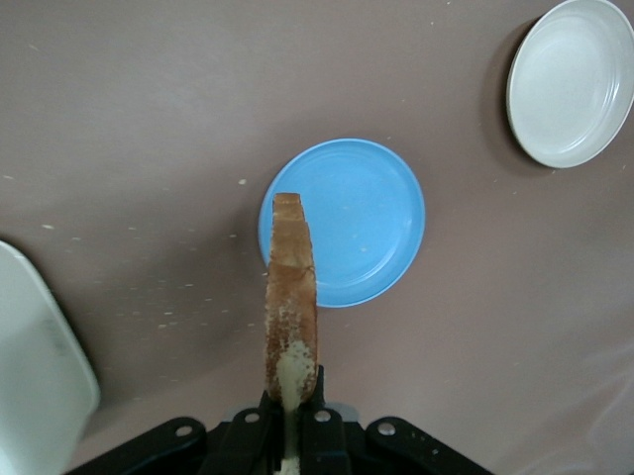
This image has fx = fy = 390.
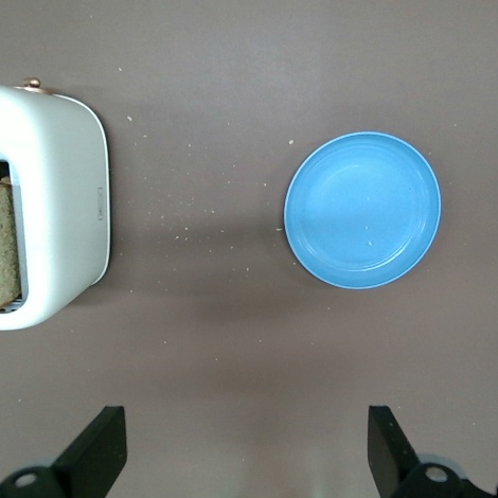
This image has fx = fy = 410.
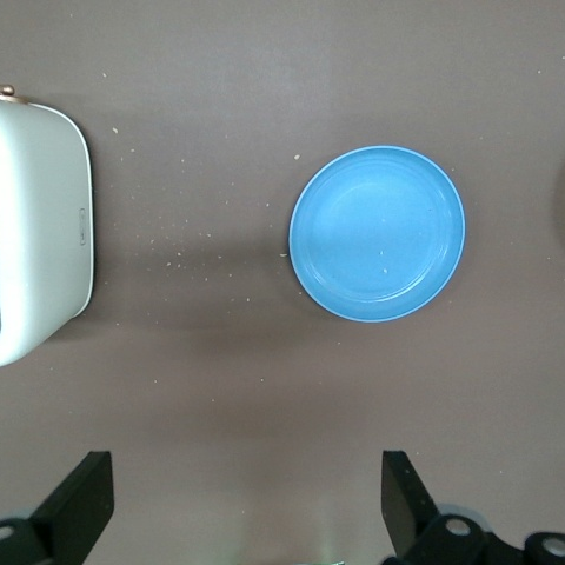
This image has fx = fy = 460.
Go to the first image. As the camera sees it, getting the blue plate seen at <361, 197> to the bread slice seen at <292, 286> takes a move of 6 cm to the left, 7 cm down and 32 cm back.
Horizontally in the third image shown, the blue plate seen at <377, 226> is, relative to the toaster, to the right.
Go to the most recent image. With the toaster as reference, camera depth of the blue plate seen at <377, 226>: farther.
